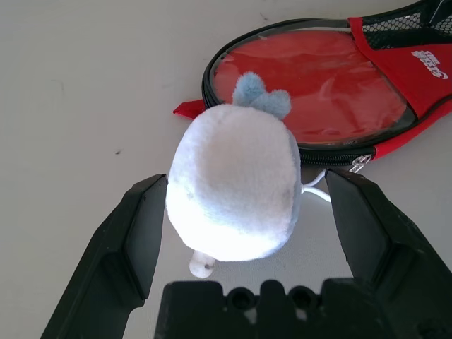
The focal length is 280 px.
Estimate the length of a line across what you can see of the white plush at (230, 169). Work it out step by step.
True size ~ 7.9 cm
Edges: (220, 105), (245, 260)
Apparent size = sqrt((245 - 220)**2 + (260 - 105)**2) = 157 px
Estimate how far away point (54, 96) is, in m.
0.267
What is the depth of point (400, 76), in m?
0.246
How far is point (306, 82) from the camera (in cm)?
25.6
